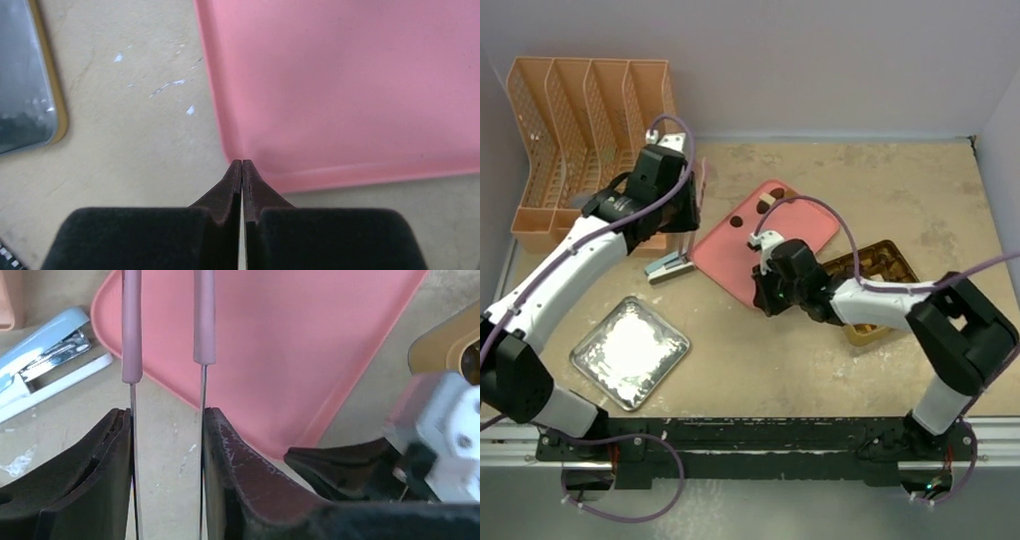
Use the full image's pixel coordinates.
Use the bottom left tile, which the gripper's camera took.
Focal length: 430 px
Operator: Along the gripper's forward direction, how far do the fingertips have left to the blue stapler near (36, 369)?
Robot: 11.0 centimeters.
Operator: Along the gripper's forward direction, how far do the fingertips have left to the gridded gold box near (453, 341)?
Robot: 16.0 centimeters.
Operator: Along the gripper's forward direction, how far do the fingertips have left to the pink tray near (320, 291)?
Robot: 20.3 centimeters.
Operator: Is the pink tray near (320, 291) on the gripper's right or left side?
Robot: Right.
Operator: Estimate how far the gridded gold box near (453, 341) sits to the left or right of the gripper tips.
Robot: Right 22.7 centimeters.
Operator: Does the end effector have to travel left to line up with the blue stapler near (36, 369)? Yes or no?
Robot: Yes.
